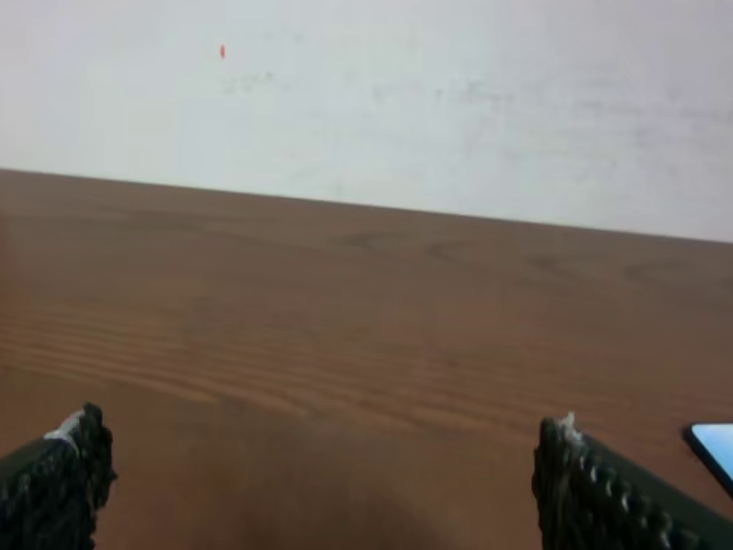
What's the difference between how far point (713, 286) is and how far point (9, 268) is from the camera, in cm? Return JSON.
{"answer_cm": 9.3}
How do point (61, 31) and point (74, 405) compare, which is closer to the camera? Return JSON.
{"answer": "point (74, 405)"}
What's the range from the camera to point (677, 361), in cm? Return JSON.
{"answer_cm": 41.2}
the camera and point (193, 37) more than 100 cm apart? Return JSON.
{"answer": false}
Quick one: depth of point (420, 269), in cm? Return JSON.
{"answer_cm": 50.0}
How distant is point (9, 268) from point (713, 286), in cm? Return JSON.
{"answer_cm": 68.5}
